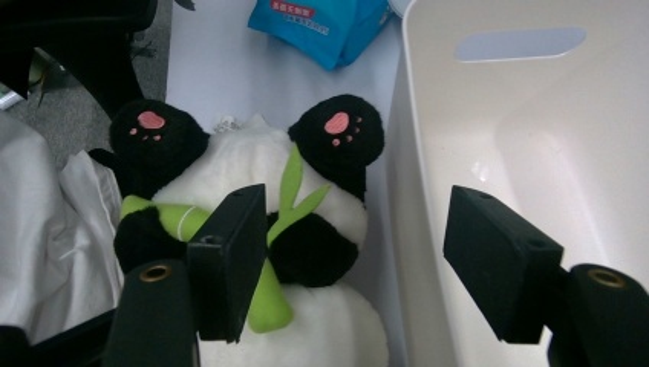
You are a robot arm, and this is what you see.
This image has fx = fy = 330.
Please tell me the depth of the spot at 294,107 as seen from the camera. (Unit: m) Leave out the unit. 0.340
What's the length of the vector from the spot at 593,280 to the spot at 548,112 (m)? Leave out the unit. 0.277
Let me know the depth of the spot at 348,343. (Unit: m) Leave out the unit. 0.170
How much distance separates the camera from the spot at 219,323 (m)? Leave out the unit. 0.070
